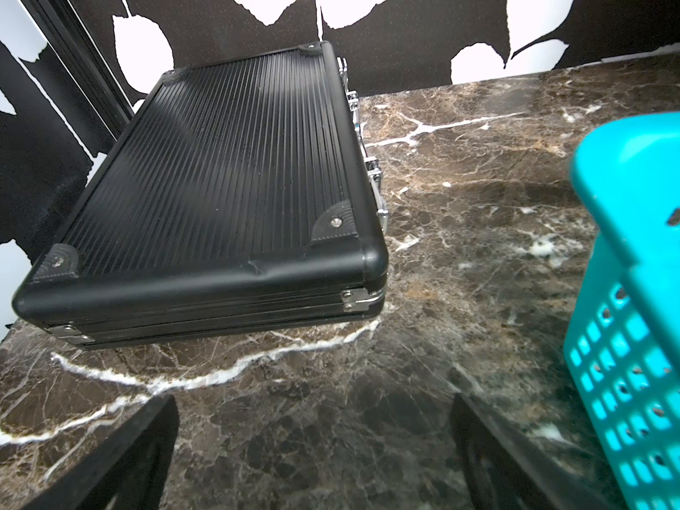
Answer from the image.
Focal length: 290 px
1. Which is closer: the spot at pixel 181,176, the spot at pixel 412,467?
the spot at pixel 412,467
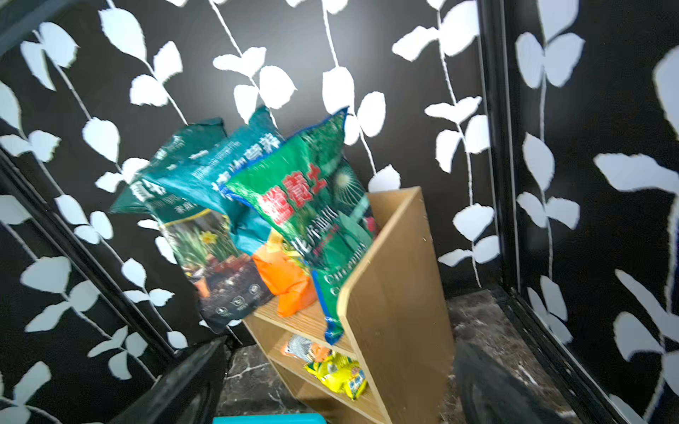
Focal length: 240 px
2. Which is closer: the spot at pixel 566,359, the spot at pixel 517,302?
the spot at pixel 566,359
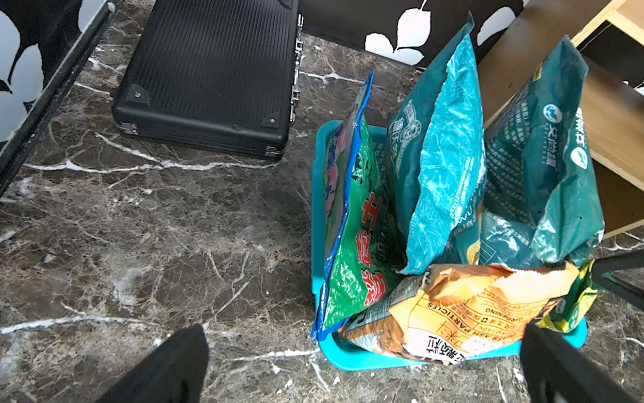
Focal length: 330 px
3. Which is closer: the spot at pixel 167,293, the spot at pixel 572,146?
the spot at pixel 572,146
